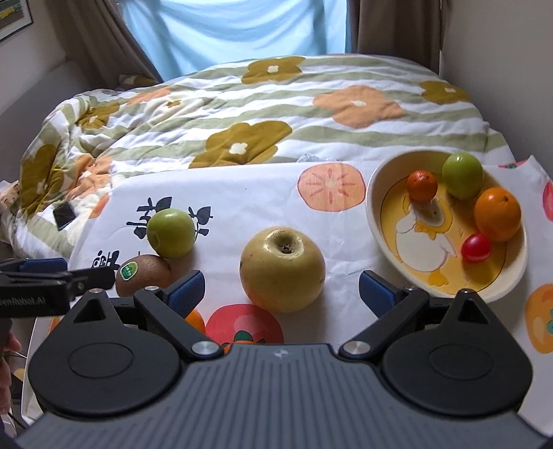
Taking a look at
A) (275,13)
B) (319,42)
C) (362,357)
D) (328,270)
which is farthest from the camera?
(319,42)

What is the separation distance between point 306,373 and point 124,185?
1.335 ft

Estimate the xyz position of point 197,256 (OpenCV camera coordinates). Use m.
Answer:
(-0.087, 0.047, 0.260)

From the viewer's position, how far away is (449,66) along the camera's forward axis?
939mm

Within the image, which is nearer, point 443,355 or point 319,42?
point 443,355

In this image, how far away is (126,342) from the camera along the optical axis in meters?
0.052

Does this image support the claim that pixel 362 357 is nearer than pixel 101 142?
Yes

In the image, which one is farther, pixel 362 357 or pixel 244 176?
pixel 244 176

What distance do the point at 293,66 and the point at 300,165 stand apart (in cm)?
84.5

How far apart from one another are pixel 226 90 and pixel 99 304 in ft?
3.340

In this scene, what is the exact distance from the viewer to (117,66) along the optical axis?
3.948ft

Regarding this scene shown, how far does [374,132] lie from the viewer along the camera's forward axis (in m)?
0.645

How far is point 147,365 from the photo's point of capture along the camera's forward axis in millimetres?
46

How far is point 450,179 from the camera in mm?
240

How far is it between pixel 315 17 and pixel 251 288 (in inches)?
58.23

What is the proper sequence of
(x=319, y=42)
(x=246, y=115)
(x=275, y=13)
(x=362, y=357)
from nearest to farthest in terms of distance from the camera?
(x=362, y=357) → (x=246, y=115) → (x=275, y=13) → (x=319, y=42)

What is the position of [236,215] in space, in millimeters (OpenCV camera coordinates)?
(-49, 4, 288)

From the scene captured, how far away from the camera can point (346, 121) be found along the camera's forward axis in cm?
68.1

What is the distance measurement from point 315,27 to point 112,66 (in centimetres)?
126.8

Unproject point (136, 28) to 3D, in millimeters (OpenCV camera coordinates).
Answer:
(-861, -1110, 1073)

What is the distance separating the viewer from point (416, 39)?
998mm

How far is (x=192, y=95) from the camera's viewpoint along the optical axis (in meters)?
0.933

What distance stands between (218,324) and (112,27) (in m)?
1.653
